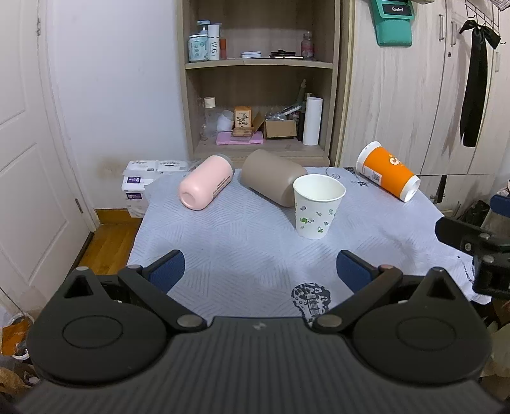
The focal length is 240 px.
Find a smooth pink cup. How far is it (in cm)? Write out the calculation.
Pixel: (206, 182)
Edges: (193, 170), (218, 194)
Size in pixels = √((218 − 193)² + (194 − 170)²) = 35 px
Physical size ≈ 6.0 cm
Depth = focal length × physical size / size in pixels = 240 × 6.0 / 35 = 41.1 cm
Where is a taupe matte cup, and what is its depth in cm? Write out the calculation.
Pixel: (271, 180)
Edges: (263, 196), (282, 156)
Size in pixels = √((282 − 263)² + (196 − 156)²) = 44 px
Physical size ≈ 7.6 cm
Depth = focal length × physical size / size in pixels = 240 × 7.6 / 44 = 41.5 cm
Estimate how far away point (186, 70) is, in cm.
63.4
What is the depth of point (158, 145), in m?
1.132
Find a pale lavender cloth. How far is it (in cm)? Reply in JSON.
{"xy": [255, 242], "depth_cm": 34.4}
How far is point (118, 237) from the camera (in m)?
1.310
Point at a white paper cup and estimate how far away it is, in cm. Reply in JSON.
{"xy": [317, 207], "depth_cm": 30.9}
